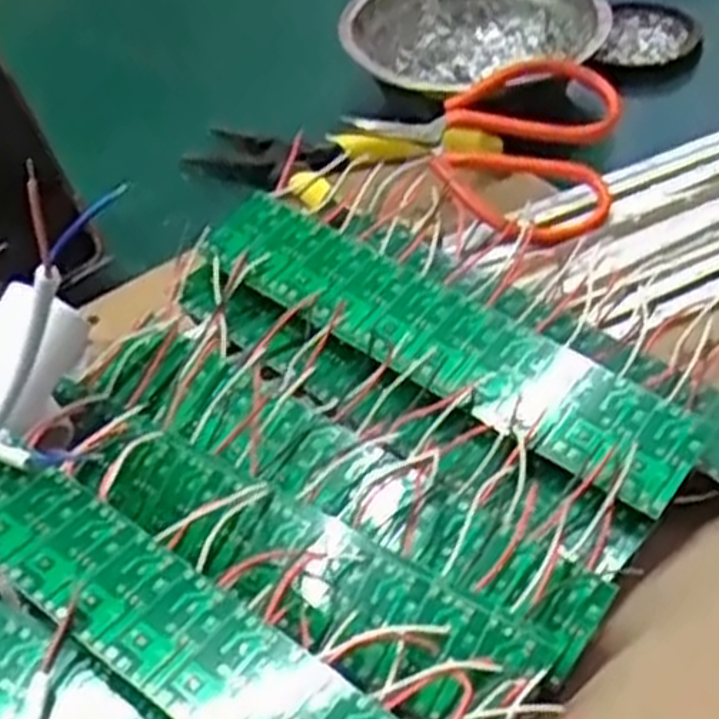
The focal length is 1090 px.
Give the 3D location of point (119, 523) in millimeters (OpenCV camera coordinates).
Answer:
(-73, 50, 337)

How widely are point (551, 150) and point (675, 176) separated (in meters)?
0.056

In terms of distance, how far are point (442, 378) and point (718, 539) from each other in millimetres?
108

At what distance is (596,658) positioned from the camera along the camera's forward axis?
32.9cm

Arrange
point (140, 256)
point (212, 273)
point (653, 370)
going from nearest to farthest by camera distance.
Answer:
point (653, 370)
point (212, 273)
point (140, 256)

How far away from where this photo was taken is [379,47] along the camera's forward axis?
55.3 cm

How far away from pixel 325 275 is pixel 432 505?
0.341 feet

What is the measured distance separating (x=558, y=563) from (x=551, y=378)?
70 mm

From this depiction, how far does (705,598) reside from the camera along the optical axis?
338 mm

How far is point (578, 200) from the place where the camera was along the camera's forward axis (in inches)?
18.45

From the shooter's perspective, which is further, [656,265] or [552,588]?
[656,265]

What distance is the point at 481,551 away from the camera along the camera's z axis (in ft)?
1.131

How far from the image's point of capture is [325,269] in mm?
416

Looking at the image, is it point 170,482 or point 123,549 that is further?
point 170,482

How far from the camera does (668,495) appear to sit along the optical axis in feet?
1.134

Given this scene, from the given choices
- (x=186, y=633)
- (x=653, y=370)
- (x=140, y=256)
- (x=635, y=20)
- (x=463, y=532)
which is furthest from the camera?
(x=635, y=20)

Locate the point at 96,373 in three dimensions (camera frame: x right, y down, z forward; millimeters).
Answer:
(-97, 5, 411)

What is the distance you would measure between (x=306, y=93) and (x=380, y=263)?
196 mm

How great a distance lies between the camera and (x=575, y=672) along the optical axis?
325 mm

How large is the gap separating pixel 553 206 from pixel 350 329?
0.132m

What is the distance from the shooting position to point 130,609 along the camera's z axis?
1.040ft

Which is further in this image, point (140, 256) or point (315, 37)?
point (315, 37)

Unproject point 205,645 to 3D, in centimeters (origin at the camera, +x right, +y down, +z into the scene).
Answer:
(-4.3, 8.0, 30.8)
